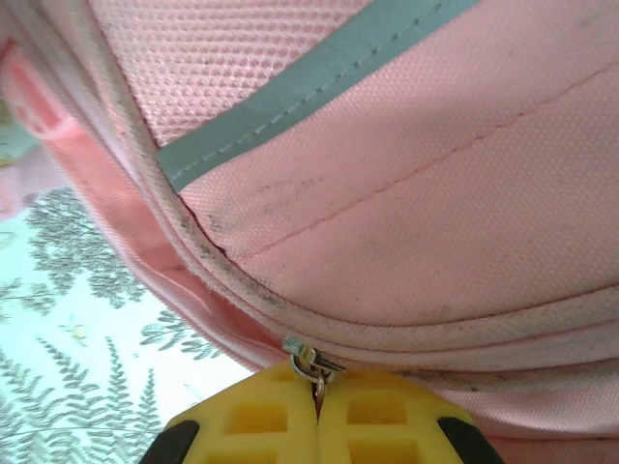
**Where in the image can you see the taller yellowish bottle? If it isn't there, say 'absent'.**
absent

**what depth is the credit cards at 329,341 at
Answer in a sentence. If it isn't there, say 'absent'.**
absent

**Let me know the depth of the bag at 406,193. Answer in a sentence. If it isn't there, say 'absent'.**
The z-distance from the camera to the bag at 406,193 is 0.068 m.

